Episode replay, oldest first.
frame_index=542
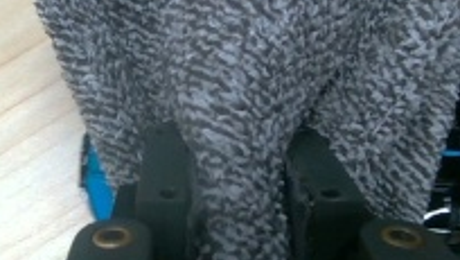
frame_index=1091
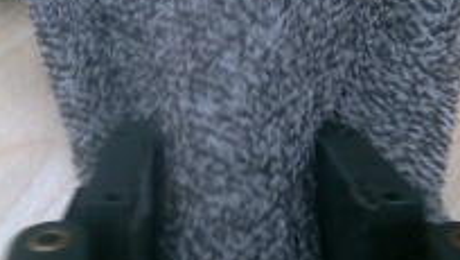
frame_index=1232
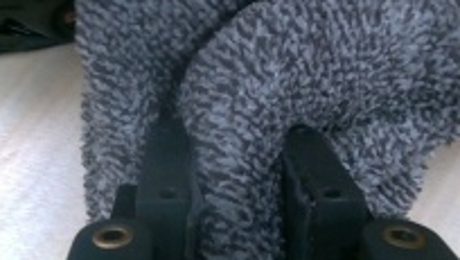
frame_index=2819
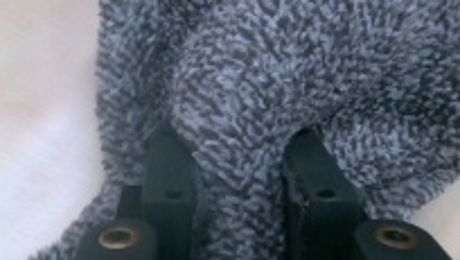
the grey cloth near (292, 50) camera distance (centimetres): 9.2
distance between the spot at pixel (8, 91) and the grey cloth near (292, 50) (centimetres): 8.5
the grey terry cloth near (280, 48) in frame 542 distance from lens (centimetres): 9.1
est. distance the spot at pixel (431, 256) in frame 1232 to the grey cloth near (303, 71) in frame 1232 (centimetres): 3.7
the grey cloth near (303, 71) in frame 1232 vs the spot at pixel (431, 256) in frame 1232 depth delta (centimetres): 2.2
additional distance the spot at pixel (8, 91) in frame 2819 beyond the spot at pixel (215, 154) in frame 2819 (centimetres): 4.7
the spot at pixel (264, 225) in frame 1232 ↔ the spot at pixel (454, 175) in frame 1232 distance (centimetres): 8.0
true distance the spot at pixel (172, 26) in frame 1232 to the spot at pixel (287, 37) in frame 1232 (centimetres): 2.2
